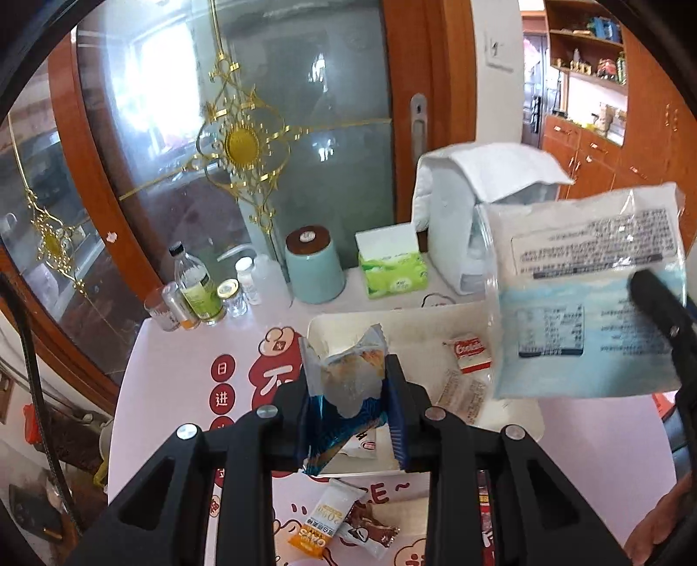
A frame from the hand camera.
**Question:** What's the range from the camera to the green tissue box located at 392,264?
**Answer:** 0.509 meters or so.

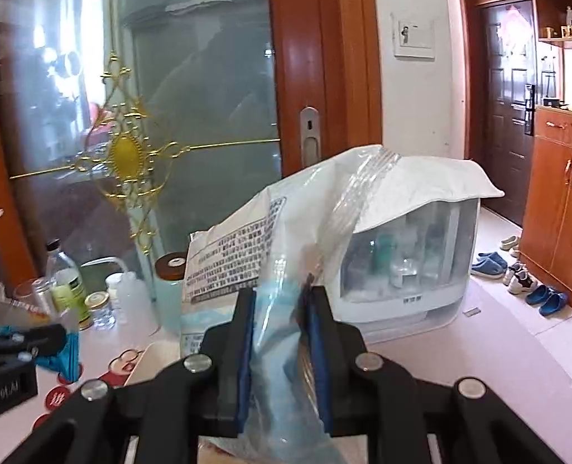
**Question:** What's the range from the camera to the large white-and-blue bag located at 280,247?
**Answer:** 0.120 meters or so.

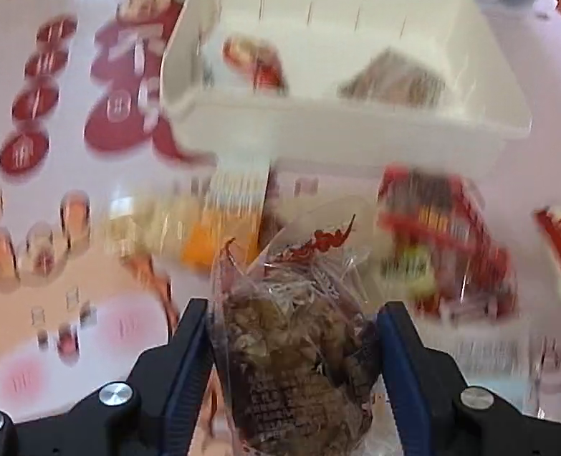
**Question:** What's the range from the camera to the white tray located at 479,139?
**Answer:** 0.324 meters or so.

